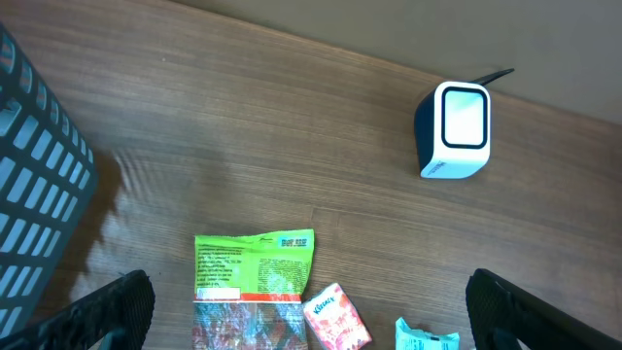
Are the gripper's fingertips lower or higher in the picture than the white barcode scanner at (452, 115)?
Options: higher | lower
lower
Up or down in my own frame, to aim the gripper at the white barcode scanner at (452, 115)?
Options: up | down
down
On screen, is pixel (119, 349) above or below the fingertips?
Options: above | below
below
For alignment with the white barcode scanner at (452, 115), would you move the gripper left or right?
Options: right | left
right
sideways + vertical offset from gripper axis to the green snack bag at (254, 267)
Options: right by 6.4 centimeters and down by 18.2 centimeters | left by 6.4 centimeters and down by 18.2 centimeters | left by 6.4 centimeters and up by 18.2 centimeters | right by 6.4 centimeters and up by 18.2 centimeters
left by 6.4 centimeters and down by 18.2 centimeters
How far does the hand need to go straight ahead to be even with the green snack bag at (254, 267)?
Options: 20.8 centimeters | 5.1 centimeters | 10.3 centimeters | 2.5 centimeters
20.8 centimeters
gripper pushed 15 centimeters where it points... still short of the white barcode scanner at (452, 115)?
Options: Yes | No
Yes
